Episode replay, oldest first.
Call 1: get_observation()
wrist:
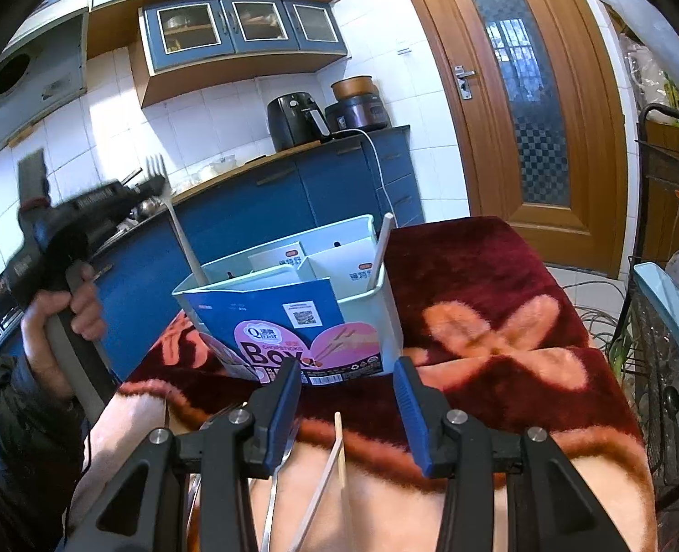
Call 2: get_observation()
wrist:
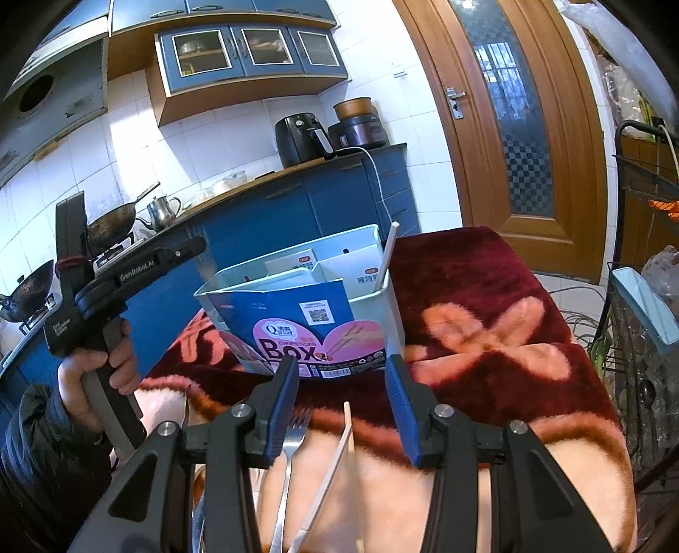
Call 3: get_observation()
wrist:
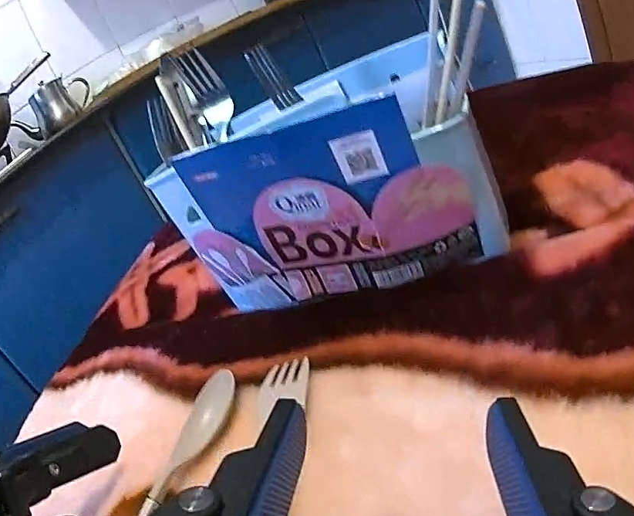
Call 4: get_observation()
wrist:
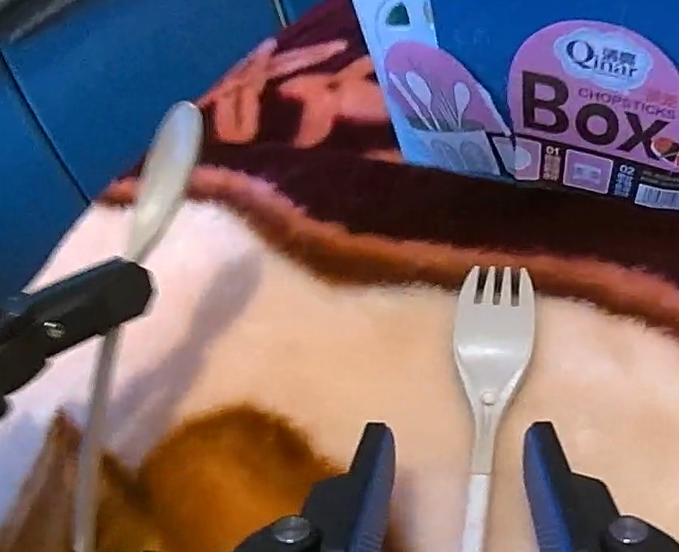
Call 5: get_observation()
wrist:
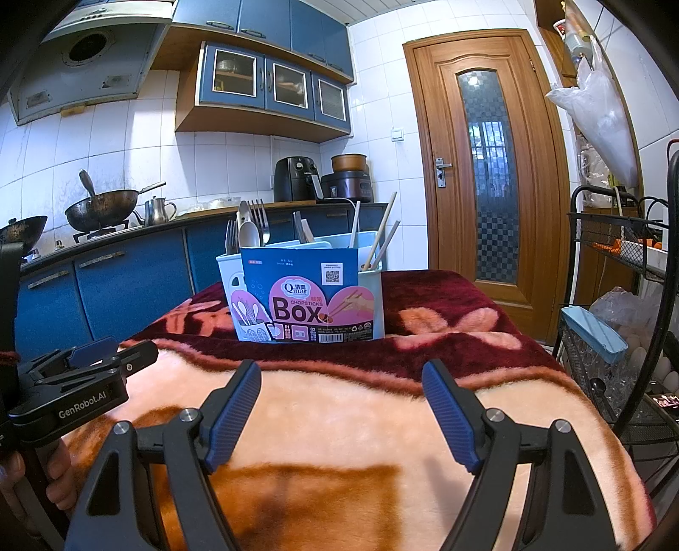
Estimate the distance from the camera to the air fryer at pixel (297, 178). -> about 1242 millimeters
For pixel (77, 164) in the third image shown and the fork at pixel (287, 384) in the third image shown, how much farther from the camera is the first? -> about 483 millimeters
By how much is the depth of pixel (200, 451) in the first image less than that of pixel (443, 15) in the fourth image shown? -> 86 millimeters
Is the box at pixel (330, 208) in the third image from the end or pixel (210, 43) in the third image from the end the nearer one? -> the box at pixel (330, 208) in the third image from the end
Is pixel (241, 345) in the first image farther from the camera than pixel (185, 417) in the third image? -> no
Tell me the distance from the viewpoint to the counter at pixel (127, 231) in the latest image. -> about 531 millimeters
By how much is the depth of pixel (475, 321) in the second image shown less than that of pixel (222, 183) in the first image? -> 492 millimeters
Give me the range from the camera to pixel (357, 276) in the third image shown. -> about 253 millimeters
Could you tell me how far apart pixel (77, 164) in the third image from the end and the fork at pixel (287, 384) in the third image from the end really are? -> about 656 millimeters
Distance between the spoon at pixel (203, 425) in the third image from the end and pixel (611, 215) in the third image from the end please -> about 257 millimeters
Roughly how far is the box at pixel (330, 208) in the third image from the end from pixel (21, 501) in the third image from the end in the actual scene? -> about 185 millimeters
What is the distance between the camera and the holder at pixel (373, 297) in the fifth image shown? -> about 269 millimeters
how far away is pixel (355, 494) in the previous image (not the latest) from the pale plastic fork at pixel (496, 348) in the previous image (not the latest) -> about 73 millimeters
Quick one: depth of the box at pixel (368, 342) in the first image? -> about 197 millimeters
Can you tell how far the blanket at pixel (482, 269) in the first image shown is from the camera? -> about 300 millimeters
